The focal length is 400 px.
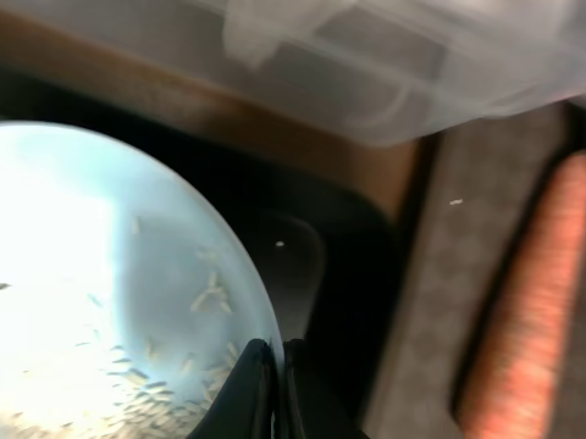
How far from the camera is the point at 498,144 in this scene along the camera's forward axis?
179 mm

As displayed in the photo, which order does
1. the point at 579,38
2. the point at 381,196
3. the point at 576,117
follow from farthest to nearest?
the point at 576,117
the point at 381,196
the point at 579,38

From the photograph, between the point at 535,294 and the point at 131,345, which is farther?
the point at 535,294

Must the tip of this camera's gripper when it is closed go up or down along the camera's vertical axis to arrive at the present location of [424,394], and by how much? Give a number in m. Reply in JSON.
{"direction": "down", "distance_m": 0.039}

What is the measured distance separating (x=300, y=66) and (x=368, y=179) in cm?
5.2

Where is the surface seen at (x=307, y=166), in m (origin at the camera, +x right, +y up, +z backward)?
(0.005, 0.021, -0.158)

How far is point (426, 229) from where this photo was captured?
0.168 m

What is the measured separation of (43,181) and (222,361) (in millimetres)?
75

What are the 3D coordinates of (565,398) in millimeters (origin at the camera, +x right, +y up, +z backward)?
(124, -81, -186)

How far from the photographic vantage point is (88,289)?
124 mm

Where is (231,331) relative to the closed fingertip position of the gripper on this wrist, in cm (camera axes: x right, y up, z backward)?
(-1.2, 0.0, -2.3)

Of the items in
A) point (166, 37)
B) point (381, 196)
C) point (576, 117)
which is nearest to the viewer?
point (166, 37)

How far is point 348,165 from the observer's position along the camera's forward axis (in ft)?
0.532

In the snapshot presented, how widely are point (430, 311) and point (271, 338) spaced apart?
9.4 cm

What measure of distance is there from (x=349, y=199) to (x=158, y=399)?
88mm

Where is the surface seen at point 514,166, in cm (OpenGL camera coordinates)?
(9.8, 2.4, -18.1)

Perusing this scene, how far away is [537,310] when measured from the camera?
0.515ft

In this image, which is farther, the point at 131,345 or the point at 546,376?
the point at 546,376

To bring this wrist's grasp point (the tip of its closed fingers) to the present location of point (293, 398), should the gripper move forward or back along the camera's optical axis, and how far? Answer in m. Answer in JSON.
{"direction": "back", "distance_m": 0.031}

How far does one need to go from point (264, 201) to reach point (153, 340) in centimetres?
6.2

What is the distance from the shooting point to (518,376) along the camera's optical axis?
0.151m

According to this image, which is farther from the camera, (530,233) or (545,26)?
(530,233)

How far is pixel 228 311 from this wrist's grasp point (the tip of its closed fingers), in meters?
0.027

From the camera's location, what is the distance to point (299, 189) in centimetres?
13.2

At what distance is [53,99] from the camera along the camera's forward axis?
0.412 ft

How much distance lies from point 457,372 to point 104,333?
5.57 inches

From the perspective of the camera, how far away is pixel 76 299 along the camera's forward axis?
0.406 feet
